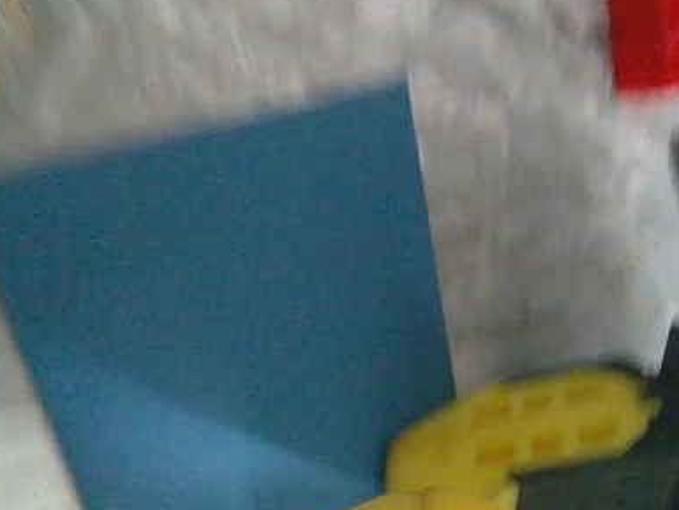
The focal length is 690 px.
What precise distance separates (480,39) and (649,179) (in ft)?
0.319

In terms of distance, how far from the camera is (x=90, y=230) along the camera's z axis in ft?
0.411

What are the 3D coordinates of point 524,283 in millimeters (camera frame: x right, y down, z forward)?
(54, 8, 199)

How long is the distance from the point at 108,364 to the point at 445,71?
102 millimetres

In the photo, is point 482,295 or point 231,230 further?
point 482,295

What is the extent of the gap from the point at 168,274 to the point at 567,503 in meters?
0.093

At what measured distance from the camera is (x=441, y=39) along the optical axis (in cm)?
16.8

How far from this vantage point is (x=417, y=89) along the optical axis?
6.50 inches

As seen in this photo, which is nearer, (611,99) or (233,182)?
(233,182)

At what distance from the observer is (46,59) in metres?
0.118

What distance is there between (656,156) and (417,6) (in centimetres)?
12.1

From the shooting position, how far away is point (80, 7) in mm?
120

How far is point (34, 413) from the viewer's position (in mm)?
124

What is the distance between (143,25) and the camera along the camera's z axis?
126mm

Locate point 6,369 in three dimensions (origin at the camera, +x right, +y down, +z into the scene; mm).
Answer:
(-55, 19, 120)

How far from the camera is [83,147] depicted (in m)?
0.123

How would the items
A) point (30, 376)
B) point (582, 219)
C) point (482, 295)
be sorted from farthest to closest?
point (582, 219), point (482, 295), point (30, 376)

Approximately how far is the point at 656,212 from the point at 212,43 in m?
0.176

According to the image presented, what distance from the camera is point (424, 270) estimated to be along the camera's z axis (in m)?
0.174

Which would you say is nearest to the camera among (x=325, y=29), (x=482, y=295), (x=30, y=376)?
(x=30, y=376)

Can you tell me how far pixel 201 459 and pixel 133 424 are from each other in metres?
0.017

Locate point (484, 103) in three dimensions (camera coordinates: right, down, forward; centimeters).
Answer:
(3.8, -4.0, 18.0)

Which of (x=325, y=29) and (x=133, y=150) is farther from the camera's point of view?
(x=325, y=29)
